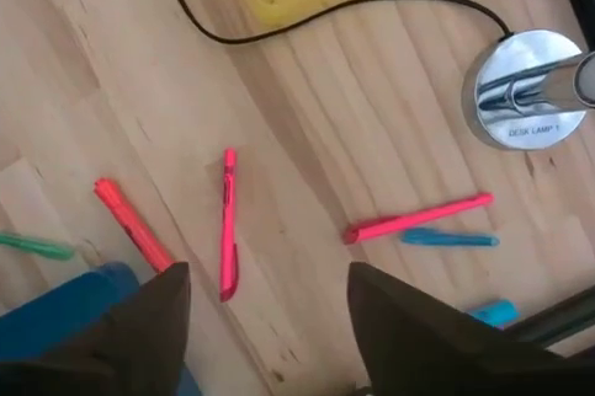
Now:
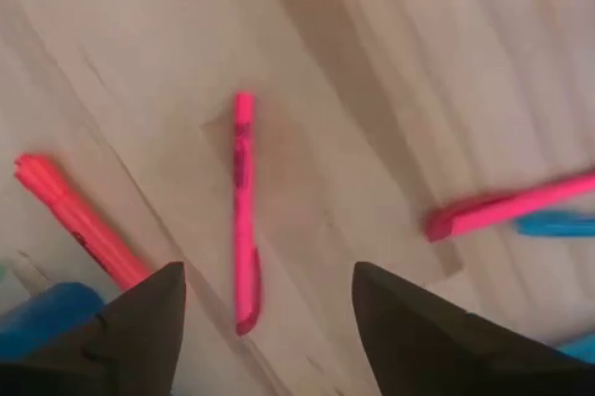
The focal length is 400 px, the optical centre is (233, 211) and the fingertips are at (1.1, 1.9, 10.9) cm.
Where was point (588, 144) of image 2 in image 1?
[442, 187]
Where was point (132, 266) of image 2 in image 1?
[158, 251]
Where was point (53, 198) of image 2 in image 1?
[115, 205]
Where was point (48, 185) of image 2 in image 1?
[113, 196]
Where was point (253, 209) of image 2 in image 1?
[234, 219]
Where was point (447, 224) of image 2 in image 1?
[357, 234]
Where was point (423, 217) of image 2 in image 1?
[341, 228]
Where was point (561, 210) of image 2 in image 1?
[429, 228]
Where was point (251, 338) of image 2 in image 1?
[229, 305]
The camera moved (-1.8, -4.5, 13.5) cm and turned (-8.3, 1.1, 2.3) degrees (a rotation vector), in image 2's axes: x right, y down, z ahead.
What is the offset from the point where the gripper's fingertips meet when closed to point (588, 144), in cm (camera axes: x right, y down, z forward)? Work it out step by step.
In image 1: (442, 187)
Lens distortion: small
With the camera's turn undone = (442, 187) rotated by (8.3, -1.1, -2.3) degrees = (434, 120)
Disparity in x = 434 - 588 = -154 px
Pixels from centre = 434 - 233 = 201 px
Depth = (focal length · move right - pixels from centre · move ahead) / disparity = (400 · (-1.8) - 201 · 13.5) / (-154) = (-720 - 2713.5) / (-154) = -3433.5 / (-154) = 22.3 cm
Right of the camera ≈ 20.1 cm
Down from the camera ≈ -3.8 cm
From the fingertips = (right, down, depth) - fingertips = (20.1, -3.8, 22.3) - (1.1, 1.9, 10.9) = (19.0, -5.7, 11.4) cm
Between the fingers? no
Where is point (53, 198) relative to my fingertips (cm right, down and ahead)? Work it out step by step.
In image 1: (115, 205)
Lens distortion: small
With the camera's turn undone = (115, 205) rotated by (8.3, -1.1, -2.3) degrees = (104, 151)
Disparity in x = 104 - 53 = 51 px
Pixels from centre = 104 - 233 = -129 px
Depth = (focal length · move right - pixels from centre · move ahead) / disparity = (400 · (-1.8) - (-129) · 13.5) / 51 = (-720 - (-1741.5)) / 51 = 1021.5 / 51 = 20.0 cm
Right of the camera = (x - centre x) · depth / focal length = (53 - 233) · 20.0 / 400 = -9.0 cm
Down from the camera = (y - centre y) · depth / focal length = (198 - 211) · 20.0 / 400 = -0.7 cm
From the fingertips = (right, down, depth) - fingertips = (-9.0, -0.7, 20.0) - (1.1, 1.9, 10.9) = (-10.1, -2.6, 9.1) cm
Between the fingers? no
